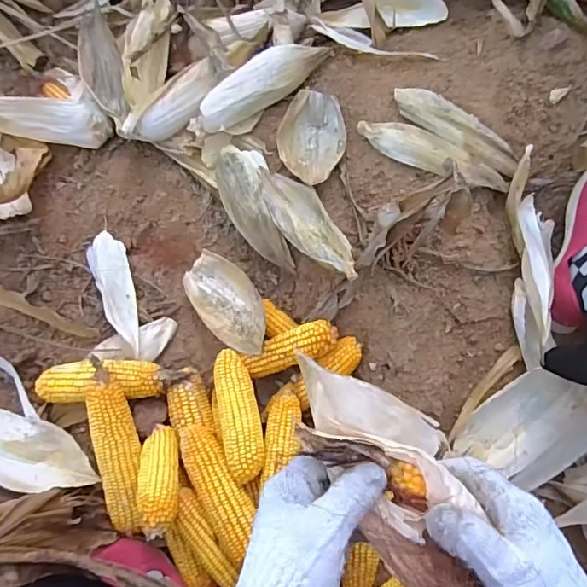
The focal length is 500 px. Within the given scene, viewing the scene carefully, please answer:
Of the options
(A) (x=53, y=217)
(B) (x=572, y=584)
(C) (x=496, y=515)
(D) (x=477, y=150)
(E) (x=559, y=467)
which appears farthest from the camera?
(A) (x=53, y=217)

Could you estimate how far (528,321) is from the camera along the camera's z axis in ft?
2.092

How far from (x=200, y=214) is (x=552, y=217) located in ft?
1.735

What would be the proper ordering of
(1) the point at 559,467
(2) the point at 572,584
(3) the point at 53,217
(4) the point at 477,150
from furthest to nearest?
1. (3) the point at 53,217
2. (4) the point at 477,150
3. (1) the point at 559,467
4. (2) the point at 572,584

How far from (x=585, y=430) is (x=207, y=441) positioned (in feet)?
1.500

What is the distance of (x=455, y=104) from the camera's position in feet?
2.320

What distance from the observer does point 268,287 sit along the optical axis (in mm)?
755

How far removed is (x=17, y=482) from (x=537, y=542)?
59.1 centimetres

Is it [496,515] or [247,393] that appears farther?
[247,393]

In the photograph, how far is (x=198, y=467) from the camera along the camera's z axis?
0.614m

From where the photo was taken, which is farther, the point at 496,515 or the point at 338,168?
the point at 338,168

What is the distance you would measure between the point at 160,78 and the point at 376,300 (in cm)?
51.3

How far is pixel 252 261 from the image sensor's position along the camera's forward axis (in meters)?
0.765

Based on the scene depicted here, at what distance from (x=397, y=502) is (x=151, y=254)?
1.841 ft

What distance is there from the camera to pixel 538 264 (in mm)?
632

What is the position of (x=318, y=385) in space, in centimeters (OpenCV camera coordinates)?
(1.7, 5.9, 32.6)

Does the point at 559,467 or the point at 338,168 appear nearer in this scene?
the point at 559,467

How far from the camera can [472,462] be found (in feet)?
1.146

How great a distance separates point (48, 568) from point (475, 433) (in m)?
0.501

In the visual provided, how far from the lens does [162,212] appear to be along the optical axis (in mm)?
787

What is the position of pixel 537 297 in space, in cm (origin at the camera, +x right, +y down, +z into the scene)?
(30.8, 0.5, 61.6)

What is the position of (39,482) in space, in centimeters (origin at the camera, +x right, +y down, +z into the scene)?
(-31.6, 23.6, 64.8)

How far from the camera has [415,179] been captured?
27.76 inches
